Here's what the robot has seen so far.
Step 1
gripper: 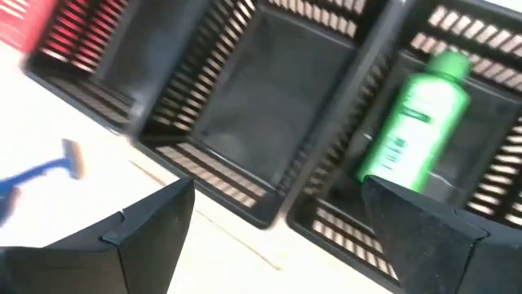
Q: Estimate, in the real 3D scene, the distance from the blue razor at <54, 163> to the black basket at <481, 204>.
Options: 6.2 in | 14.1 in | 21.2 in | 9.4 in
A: 14.1 in
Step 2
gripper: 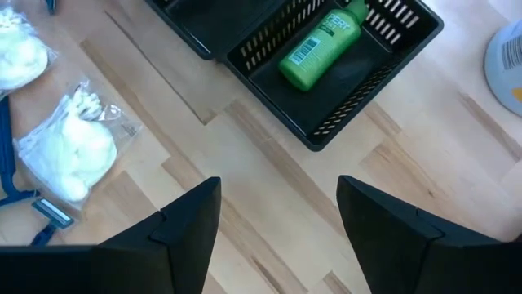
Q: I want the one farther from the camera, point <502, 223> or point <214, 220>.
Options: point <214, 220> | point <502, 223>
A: point <502, 223>
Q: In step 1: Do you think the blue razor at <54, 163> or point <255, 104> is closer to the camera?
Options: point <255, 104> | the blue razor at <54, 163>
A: point <255, 104>
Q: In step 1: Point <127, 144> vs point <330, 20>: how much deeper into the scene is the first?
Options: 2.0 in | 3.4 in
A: 2.0 in
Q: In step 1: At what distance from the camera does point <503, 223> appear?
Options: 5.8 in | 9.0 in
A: 5.8 in
